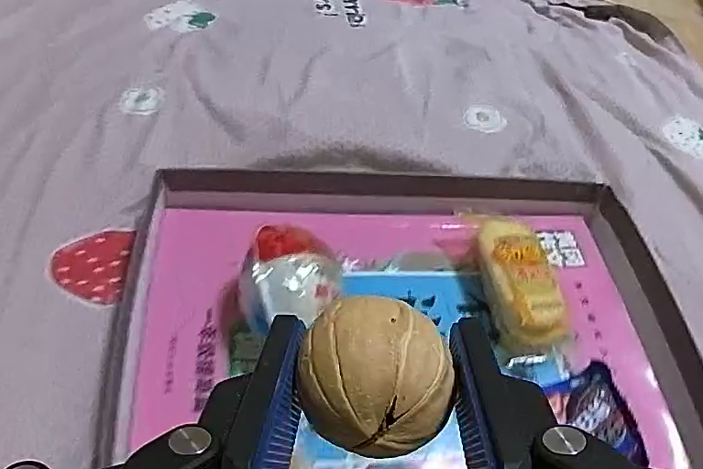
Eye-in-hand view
A bar sliding in from the right side of the image would reach which one last, the tan ball or the blue wrapper?
the tan ball
If the wrist camera were rolled a half turn about its viewing axis before the shot, which side of the yellow packet @ x=521, y=284 would the tan ball appear on, right or left?
right
Subtracting the camera distance of the blue wrapper from that of the tan ball, is the result negative or positive?
negative
If you cropped rows off the bottom of the photo one at a time, which of the blue wrapper or the yellow packet @ x=521, y=284 would disappear first?
the blue wrapper
If depth is the z coordinate along the optical axis, pointing away from the lens, is the depth of the blue wrapper higher than that of the tan ball?
yes
